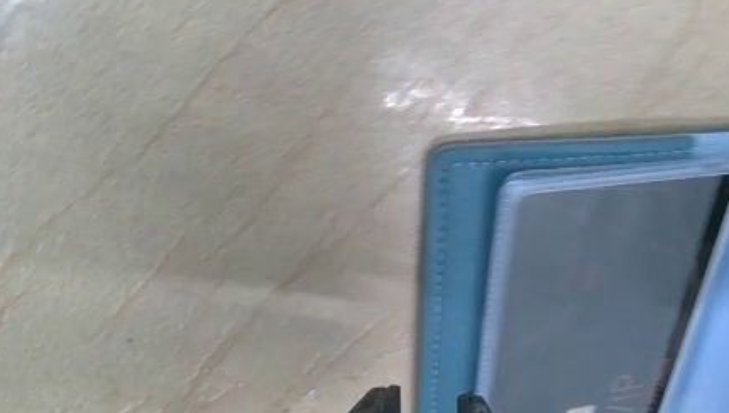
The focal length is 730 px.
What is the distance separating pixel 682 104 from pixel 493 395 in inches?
3.31

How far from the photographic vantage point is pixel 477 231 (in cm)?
15.7

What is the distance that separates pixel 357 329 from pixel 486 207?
0.043 metres

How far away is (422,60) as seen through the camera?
0.138 metres

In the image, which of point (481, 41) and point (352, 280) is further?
point (352, 280)

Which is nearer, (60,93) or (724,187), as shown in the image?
(60,93)

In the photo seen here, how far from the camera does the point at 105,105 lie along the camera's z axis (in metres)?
0.134

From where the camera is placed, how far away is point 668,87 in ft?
0.486

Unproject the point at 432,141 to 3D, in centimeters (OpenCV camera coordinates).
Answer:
(1.4, -1.3, 14.7)

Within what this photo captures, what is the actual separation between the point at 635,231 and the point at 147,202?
10.3 centimetres

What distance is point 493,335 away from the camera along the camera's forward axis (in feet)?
0.559

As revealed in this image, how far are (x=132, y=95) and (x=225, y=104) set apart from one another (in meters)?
0.015

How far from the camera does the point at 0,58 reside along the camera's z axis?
12.7 cm

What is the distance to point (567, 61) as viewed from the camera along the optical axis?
14.2cm

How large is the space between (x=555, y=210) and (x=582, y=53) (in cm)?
3.3

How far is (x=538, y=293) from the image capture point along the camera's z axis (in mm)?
165

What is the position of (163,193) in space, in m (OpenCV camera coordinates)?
(-0.037, -0.002, 0.144)

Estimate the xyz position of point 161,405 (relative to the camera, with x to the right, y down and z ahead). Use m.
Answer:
(-0.047, 0.047, 0.174)

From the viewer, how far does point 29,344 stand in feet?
0.520

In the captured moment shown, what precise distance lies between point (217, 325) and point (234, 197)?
0.109ft
